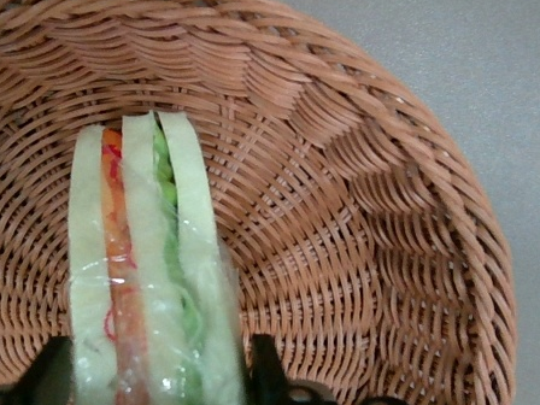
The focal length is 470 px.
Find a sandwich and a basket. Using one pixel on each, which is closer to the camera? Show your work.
Sandwich: pixel (156, 326), depth ≈ 13.4 cm
Basket: pixel (359, 229), depth ≈ 20.4 cm
Compare the depths: 13.4 < 20.4
Answer: sandwich
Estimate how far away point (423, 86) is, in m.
0.204
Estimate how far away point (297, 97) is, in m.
0.180
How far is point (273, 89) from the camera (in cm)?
18.1
